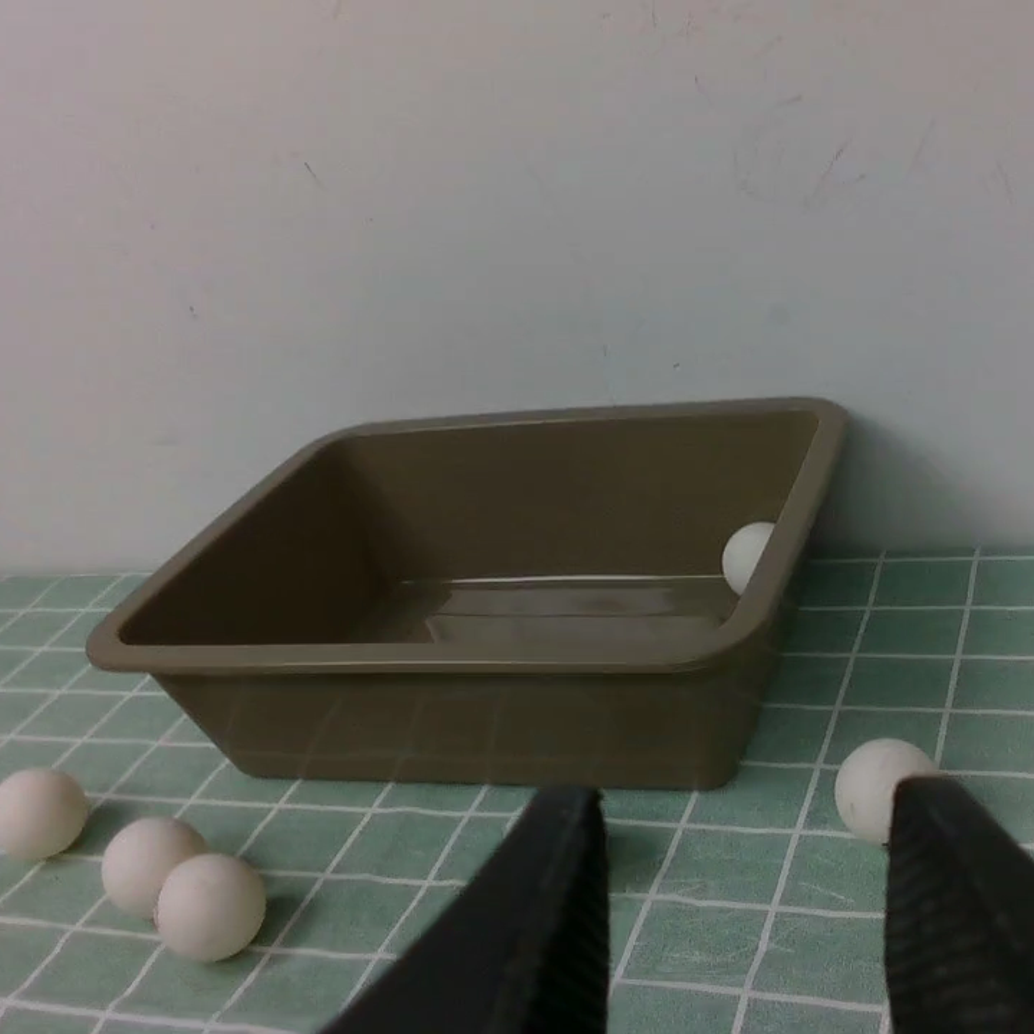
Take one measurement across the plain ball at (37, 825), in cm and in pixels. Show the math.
Physical size ≈ 3.9 cm
Edges: (37, 769), (37, 859)
Size in pixels = 859 - 769 = 90 px
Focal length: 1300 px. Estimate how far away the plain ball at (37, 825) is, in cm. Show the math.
Distance = focal length × physical size / size in pixels = 1300 × 3.9 / 90 = 56.3 cm
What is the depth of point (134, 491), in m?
0.80
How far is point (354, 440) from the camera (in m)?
0.71
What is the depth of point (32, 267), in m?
0.73
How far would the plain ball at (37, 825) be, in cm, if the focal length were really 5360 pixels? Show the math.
Distance = focal length × physical size / size in pixels = 5360 × 3.9 / 90 = 232.3 cm
